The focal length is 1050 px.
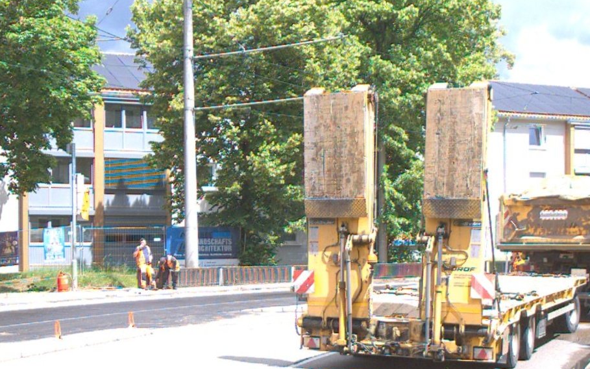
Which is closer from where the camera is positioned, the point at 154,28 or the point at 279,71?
the point at 154,28

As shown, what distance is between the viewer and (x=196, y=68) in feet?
136

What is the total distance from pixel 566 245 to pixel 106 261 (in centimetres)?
3021

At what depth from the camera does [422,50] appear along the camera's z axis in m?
46.6

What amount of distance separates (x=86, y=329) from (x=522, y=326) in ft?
26.4

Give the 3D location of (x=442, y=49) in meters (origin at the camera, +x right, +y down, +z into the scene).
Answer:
(6.29, -5.47, 46.04)

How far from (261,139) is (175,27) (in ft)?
17.6

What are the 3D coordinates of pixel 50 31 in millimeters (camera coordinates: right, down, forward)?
(-6454, -3867, 27580)

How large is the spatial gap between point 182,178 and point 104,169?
8.60 m

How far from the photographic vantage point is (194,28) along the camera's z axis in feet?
139

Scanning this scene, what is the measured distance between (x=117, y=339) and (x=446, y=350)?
6.31 metres

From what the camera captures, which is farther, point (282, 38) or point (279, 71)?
point (279, 71)

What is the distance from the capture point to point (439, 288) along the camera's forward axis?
1262 cm

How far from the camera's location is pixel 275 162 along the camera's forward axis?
40.4m

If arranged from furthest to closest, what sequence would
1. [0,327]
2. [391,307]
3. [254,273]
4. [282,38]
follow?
[282,38]
[254,273]
[0,327]
[391,307]

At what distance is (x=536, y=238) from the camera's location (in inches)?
916

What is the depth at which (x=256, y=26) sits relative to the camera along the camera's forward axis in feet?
128

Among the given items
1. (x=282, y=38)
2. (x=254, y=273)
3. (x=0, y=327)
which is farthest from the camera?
(x=282, y=38)

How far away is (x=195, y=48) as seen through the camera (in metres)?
40.9

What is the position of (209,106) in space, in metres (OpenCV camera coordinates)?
(-3.44, -2.97, 42.32)

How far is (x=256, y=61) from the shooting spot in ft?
128

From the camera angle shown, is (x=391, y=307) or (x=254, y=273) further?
(x=254, y=273)

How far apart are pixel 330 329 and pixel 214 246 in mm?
29319
